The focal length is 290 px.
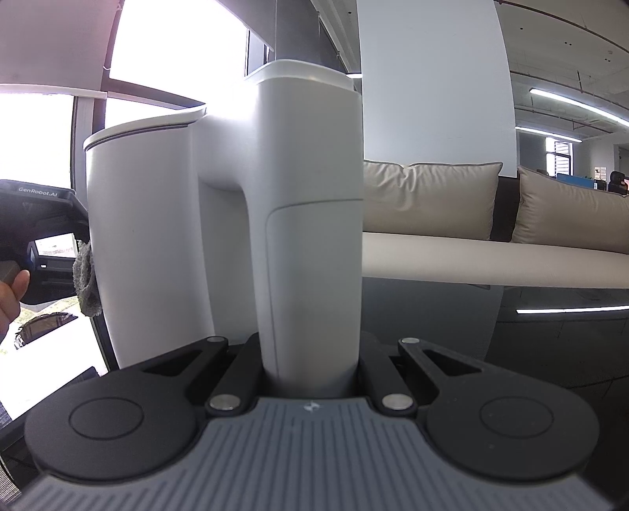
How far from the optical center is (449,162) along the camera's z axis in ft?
5.067

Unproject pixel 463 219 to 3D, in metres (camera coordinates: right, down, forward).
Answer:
(0.712, -0.141, 1.277)

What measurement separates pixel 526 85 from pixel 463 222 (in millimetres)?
6095

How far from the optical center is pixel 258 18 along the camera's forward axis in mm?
1799

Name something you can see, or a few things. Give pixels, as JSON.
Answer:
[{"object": "thick upright handle", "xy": [310, 236]}, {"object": "white container", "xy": [149, 236]}, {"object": "dark glossy tabletop", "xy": [511, 353]}]

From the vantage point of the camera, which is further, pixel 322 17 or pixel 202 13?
pixel 322 17

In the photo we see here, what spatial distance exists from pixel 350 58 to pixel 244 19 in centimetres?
488.9

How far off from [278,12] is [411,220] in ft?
7.969

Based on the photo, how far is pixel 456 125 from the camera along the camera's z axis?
1481 millimetres

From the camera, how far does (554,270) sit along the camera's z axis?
0.753m

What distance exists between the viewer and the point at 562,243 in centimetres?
110.8

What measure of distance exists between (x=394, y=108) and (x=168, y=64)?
139.8cm

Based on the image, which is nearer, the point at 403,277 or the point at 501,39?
the point at 403,277

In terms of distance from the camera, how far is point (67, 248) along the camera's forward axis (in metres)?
0.957

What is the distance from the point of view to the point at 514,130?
137.1 cm

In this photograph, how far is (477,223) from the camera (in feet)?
4.213

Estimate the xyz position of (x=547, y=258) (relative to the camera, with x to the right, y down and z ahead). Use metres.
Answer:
(0.926, 0.041, 0.898)

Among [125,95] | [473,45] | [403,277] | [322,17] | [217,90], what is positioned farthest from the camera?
[322,17]
